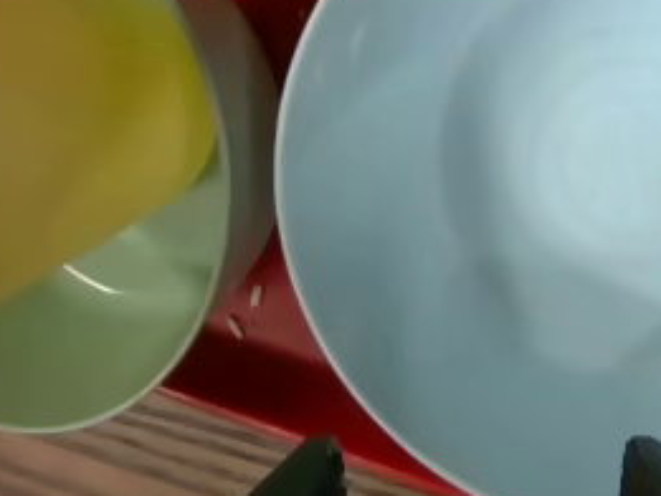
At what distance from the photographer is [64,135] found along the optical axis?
0.478ft

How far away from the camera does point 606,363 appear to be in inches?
6.77

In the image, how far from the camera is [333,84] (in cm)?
14.6

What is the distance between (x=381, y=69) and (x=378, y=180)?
22 millimetres

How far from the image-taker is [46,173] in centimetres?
14.3

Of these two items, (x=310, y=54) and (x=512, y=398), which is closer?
(x=310, y=54)

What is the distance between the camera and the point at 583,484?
153 mm

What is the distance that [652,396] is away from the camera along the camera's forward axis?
0.164 metres

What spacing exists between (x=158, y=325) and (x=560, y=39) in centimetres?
12.1

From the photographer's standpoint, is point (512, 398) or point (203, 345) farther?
point (203, 345)

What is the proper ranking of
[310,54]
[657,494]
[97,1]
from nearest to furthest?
[657,494] < [310,54] < [97,1]

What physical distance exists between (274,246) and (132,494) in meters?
0.094

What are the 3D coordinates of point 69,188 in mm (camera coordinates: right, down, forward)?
(-44, -11, 151)

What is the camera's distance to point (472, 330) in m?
0.171

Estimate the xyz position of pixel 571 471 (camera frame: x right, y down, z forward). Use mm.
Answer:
(46, 43, 155)

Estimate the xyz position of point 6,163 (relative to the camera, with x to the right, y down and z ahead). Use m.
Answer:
(-0.048, -0.013, 0.134)

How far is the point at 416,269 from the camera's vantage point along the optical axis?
0.166 m

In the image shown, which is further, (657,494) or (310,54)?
(310,54)

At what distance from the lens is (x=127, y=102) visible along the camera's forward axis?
0.161 metres

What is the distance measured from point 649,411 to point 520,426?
0.089ft

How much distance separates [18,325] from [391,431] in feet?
0.372

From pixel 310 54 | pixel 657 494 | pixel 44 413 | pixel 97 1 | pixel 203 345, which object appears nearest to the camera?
pixel 657 494

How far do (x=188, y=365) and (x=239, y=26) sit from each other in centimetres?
8.9
